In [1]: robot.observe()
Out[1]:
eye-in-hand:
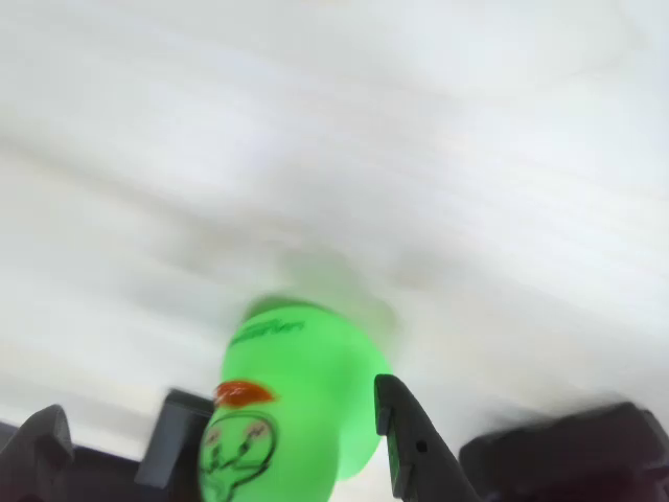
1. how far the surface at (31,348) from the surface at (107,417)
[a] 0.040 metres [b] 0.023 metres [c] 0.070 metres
a
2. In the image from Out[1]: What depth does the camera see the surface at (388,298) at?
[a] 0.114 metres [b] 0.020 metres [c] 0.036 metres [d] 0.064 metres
a
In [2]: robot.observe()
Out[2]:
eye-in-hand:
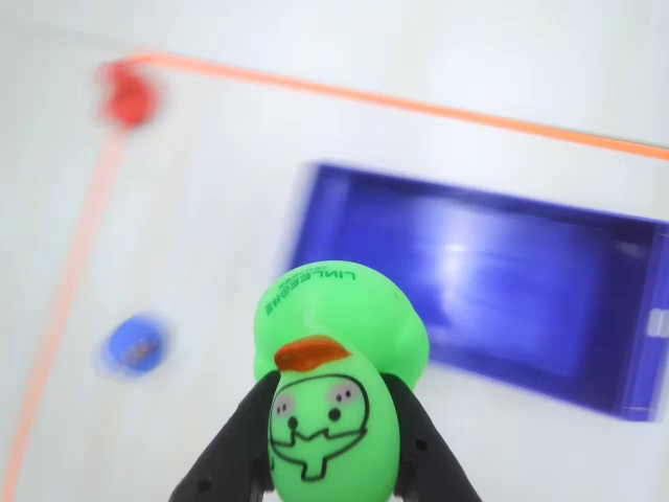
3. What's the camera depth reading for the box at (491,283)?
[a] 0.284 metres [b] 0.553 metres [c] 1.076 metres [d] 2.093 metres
a
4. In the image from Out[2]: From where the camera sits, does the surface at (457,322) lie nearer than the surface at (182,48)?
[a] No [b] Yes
b
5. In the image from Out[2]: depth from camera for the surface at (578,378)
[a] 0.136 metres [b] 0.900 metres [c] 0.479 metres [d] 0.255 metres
d
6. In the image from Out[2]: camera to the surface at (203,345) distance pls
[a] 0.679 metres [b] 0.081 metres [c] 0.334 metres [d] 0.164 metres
c
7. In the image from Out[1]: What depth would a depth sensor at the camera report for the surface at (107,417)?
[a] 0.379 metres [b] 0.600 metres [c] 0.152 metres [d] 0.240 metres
c
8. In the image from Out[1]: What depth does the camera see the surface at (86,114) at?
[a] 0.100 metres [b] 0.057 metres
a
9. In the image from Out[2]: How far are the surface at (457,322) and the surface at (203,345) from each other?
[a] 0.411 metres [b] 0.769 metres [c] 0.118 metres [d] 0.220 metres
d
